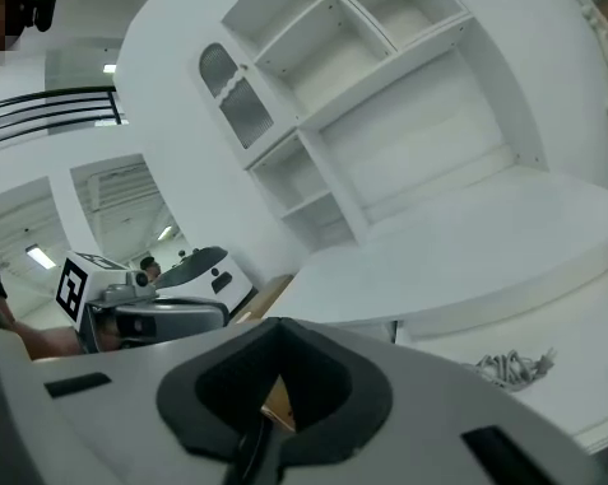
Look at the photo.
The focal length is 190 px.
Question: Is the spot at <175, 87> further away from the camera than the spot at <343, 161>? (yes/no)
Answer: Yes.

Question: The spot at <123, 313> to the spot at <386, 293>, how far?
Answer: 47.5 centimeters or so.

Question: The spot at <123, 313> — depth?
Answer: Close to 12.7 centimeters.

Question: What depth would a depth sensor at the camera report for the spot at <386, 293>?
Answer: Its depth is about 43.9 centimeters.

